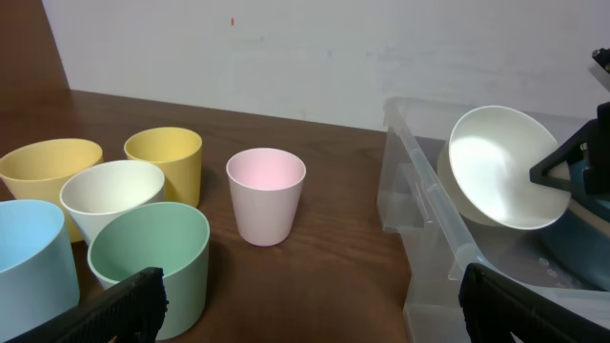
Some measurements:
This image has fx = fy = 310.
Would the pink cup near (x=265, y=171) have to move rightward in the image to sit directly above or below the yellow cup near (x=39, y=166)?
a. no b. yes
a. no
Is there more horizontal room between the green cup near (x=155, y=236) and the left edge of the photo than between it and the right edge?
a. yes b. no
b. no
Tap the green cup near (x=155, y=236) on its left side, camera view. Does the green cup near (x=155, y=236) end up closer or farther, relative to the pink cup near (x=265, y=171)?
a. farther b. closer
b. closer
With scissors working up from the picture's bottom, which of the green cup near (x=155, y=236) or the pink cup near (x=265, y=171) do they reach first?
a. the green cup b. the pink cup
a. the green cup
